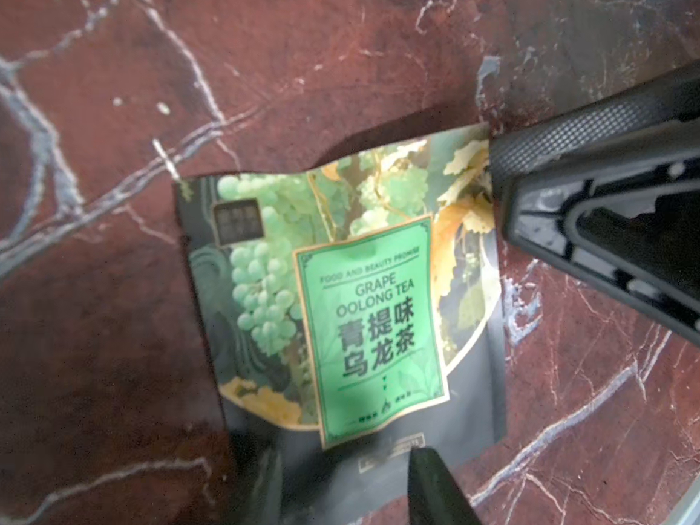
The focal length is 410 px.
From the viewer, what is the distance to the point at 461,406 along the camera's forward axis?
0.406 ft

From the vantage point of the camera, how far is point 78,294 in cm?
7.7

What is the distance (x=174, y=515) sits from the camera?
9.2cm

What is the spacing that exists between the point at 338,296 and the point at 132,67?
0.062 m

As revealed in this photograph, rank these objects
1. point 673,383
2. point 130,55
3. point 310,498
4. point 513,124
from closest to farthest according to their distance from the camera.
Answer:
point 130,55
point 310,498
point 513,124
point 673,383

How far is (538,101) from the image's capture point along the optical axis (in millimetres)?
134

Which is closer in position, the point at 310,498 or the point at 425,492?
the point at 425,492

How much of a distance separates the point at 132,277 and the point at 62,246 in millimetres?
13

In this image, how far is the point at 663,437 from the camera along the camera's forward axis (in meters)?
0.204

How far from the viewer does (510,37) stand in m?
0.125

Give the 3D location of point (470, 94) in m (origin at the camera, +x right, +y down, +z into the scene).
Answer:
(0.036, -0.047, 0.119)

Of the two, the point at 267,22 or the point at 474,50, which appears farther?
the point at 474,50

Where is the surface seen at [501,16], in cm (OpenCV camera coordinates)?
(4.7, -7.2, 12.2)

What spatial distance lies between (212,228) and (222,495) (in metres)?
0.058

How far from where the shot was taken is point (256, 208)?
0.088 metres

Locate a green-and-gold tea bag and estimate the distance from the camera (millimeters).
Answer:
(348,301), 97 millimeters

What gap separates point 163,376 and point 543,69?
0.466ft

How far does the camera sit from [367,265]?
97 millimetres
